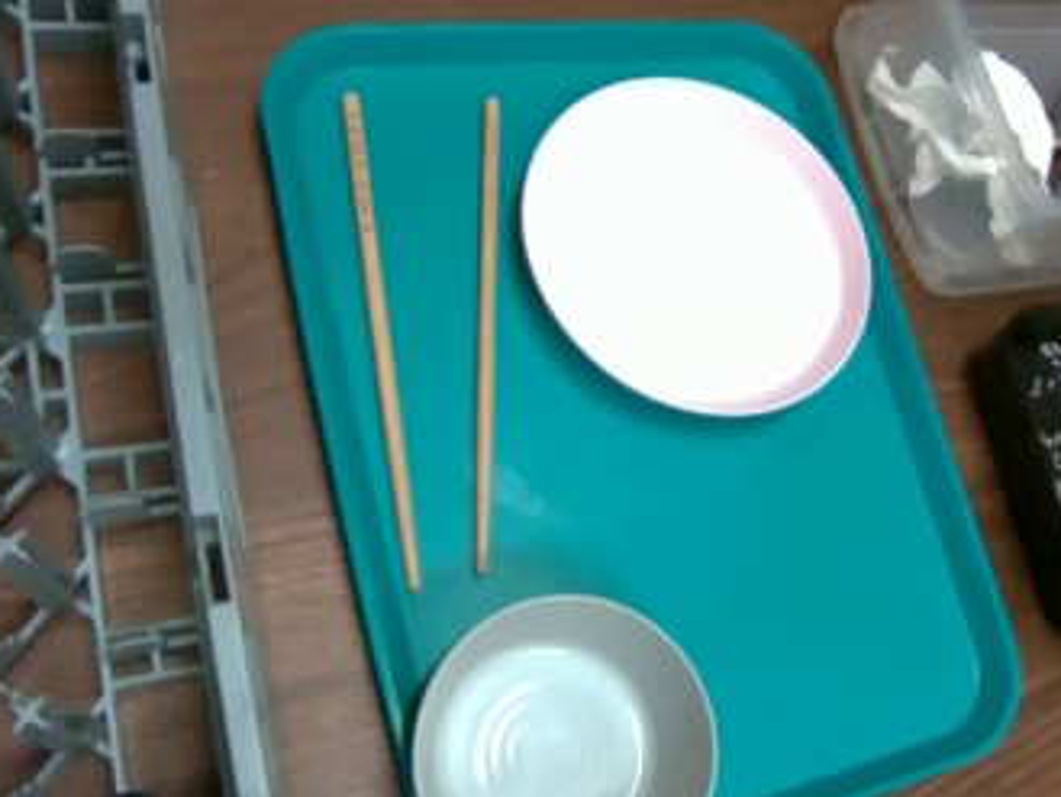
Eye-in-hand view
Guess how far the small white dish near (688,208) is from the lens. (Unit: inches)
~21.4 inches

Guess how far the teal tray near (772,527) is from the lens. (Unit: inches)
~20.2 inches

how wide would u say the small white dish near (688,208) is
(Unit: inches)
~7.3 inches

